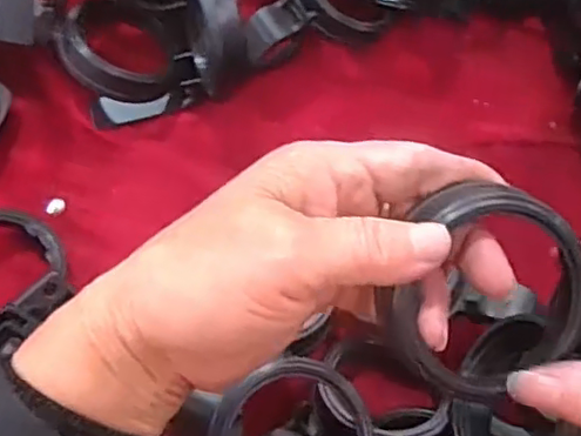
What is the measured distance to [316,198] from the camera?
216 millimetres

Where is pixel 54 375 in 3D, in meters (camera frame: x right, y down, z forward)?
(-0.068, 0.045, 0.214)

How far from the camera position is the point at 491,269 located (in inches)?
8.96

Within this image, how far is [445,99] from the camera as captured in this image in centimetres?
44.0

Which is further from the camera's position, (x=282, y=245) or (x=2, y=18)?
(x=2, y=18)

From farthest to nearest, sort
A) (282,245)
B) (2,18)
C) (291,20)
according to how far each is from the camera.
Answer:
(291,20), (2,18), (282,245)

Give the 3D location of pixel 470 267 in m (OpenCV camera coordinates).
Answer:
(0.059, 0.016, 0.232)

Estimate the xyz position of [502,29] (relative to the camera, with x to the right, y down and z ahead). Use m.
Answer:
(0.137, -0.120, 0.438)

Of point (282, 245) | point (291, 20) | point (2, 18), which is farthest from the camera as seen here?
point (291, 20)

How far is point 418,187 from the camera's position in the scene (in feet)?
0.776

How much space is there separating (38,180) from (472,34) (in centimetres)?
28.6

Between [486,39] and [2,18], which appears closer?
[2,18]

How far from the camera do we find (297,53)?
0.439 m

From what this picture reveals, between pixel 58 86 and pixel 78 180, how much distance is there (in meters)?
0.059

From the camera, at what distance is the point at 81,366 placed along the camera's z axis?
0.703ft

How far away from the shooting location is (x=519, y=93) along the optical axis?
0.433 meters

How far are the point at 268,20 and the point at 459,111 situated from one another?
0.135 metres

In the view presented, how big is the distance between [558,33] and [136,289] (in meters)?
0.318

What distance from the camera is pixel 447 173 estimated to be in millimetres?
239

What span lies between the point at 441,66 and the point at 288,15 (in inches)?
4.26

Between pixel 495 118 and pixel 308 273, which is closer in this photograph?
pixel 308 273

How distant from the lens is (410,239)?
0.214 meters

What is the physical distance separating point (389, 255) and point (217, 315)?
5.3 cm
